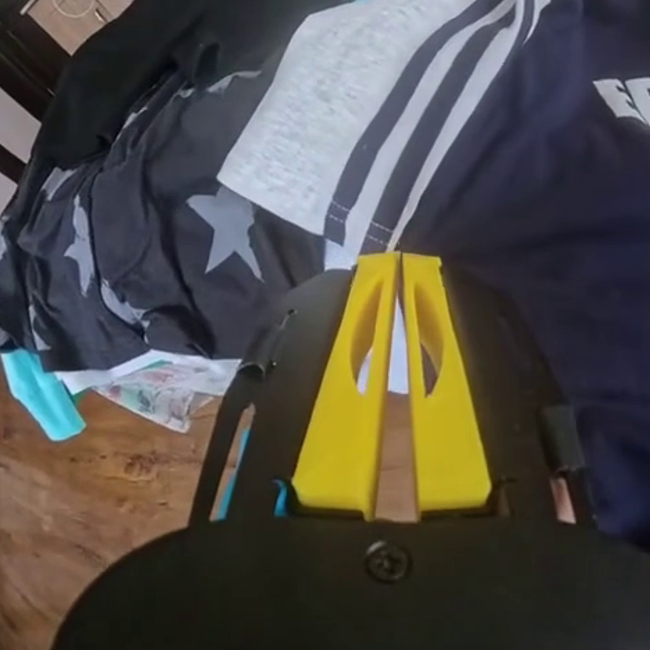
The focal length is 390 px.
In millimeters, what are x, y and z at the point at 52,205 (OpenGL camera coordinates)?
(-289, 107, -349)

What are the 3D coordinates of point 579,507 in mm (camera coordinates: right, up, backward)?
(43, -35, -58)

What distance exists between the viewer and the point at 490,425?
0.233 ft

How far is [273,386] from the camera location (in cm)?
8.6

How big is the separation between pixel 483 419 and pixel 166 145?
0.288 m

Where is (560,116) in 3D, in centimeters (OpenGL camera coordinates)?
(12.9, 11.4, -17.0)

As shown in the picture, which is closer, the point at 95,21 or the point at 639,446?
the point at 639,446

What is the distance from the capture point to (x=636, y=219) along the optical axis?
0.482ft

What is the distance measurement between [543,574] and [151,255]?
0.973ft

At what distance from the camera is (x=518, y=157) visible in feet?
0.550

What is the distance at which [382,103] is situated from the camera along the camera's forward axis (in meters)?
0.170

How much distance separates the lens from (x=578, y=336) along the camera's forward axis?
0.525ft

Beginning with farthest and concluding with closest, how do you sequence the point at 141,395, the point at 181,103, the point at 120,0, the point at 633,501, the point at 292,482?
the point at 120,0
the point at 141,395
the point at 181,103
the point at 633,501
the point at 292,482

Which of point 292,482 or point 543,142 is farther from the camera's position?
point 543,142

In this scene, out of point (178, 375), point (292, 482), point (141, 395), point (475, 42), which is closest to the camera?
point (292, 482)

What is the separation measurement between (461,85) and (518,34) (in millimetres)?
42

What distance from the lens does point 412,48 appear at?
16.5cm

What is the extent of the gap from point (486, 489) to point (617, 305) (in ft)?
0.462

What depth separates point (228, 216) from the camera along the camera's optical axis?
0.835ft

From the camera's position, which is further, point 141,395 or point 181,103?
point 141,395

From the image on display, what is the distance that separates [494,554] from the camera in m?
0.050

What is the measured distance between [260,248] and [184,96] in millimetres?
167

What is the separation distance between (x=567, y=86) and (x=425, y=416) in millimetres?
233
